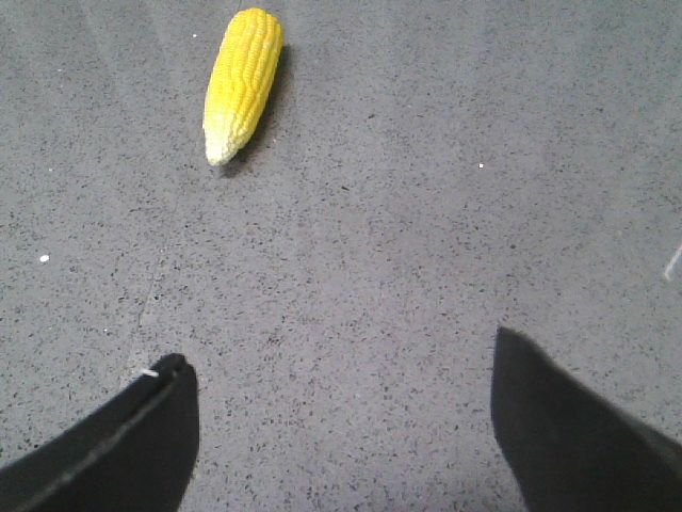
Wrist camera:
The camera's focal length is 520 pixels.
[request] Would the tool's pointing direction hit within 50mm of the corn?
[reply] No
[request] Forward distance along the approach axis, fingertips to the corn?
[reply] 349mm
